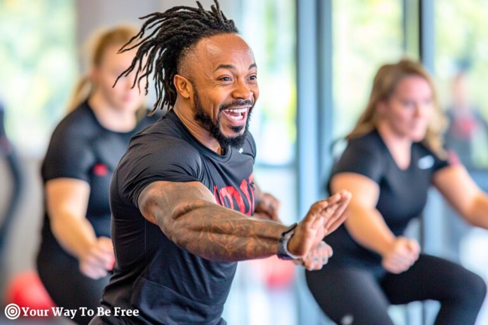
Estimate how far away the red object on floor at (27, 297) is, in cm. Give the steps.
Edge pixels: (6, 301), (52, 301)
Real size ≈ 27.5 cm
Size in the image = 52 - 6 = 46 px
Focal length ≈ 1460 px
Depth = focal length × real size / size in the image = 1460 × 27.5 / 46 = 872.8 cm
